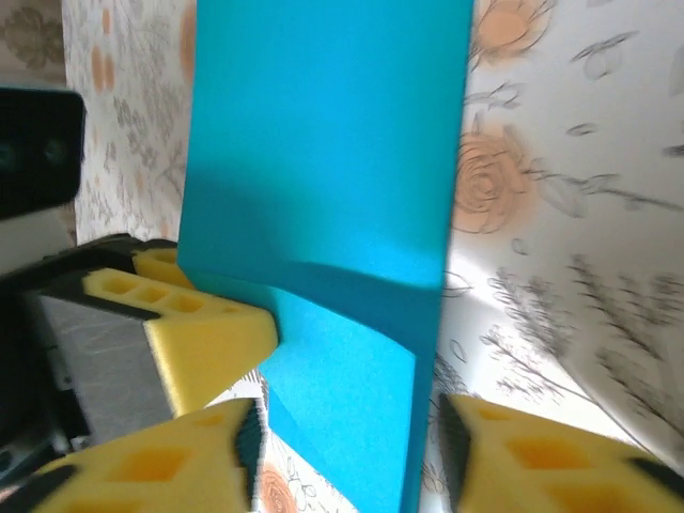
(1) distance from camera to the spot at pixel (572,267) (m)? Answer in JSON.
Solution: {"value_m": 0.10}
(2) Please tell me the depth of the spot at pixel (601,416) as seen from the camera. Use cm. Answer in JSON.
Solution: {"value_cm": 10}
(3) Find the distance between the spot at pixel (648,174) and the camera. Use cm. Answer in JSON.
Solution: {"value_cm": 8}
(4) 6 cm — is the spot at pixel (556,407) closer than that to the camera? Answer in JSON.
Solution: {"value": false}
